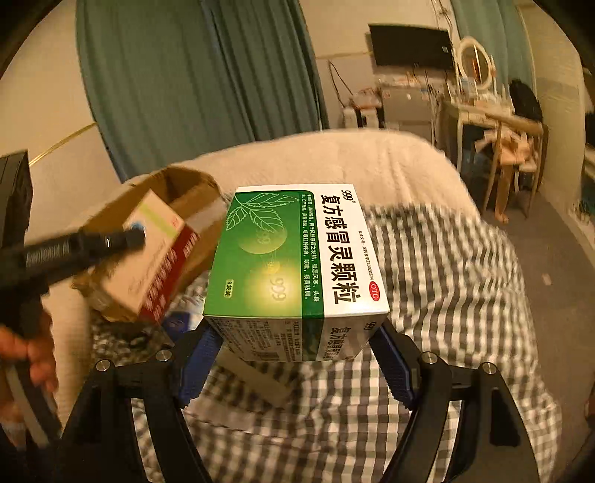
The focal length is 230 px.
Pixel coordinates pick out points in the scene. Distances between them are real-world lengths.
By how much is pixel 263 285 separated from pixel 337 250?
3.5 cm

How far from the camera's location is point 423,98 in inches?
50.37

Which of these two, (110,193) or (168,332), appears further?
(110,193)

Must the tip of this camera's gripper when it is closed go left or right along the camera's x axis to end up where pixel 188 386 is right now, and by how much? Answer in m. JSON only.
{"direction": "left", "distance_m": 0.039}

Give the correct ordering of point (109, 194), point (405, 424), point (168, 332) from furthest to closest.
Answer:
point (109, 194), point (168, 332), point (405, 424)

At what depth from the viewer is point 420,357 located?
0.070 meters

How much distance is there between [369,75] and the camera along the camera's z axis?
1.539 metres

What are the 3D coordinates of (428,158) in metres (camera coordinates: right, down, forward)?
(0.263, -0.183, 0.379)

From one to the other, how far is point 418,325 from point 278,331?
20.3cm

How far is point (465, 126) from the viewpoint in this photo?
47.19 inches

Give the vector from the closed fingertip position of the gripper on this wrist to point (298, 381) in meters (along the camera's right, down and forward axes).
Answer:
(0.000, 0.102, 0.083)

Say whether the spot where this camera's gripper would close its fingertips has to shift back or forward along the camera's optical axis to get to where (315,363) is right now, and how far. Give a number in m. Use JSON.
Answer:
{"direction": "forward", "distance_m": 0.097}

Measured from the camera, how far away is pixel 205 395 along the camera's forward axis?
21.2 cm

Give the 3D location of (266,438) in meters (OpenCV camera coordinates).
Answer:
(-0.031, 0.187, 0.168)

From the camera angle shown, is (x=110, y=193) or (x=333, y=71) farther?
(x=333, y=71)

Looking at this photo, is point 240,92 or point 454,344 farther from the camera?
point 240,92

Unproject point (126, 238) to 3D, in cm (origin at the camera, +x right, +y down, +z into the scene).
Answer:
(-14.6, -1.0, 15.6)

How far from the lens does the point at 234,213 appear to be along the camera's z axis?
4.62 inches

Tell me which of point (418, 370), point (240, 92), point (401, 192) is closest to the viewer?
point (418, 370)

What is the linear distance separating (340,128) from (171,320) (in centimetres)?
221.1

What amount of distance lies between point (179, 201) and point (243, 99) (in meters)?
2.336

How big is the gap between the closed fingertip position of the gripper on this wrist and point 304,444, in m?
0.152

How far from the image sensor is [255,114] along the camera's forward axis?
6.917ft

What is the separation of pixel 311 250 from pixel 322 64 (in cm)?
228.4

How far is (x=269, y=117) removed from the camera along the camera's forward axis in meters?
2.135

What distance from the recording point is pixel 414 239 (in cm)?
30.7

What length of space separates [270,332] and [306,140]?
594 mm
